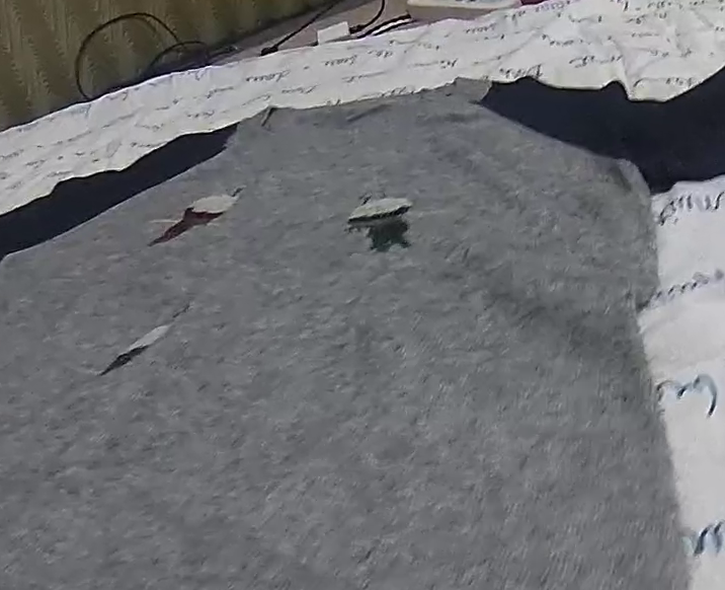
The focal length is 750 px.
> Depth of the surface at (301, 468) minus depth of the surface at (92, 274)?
-20.6 centimetres
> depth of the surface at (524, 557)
19.5 centimetres
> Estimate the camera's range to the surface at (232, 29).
125.6 centimetres
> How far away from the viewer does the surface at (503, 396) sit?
25.2 centimetres
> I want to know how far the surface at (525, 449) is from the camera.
22.9 centimetres
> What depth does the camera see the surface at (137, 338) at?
37.0 centimetres
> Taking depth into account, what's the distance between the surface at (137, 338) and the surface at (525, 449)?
21.8 centimetres
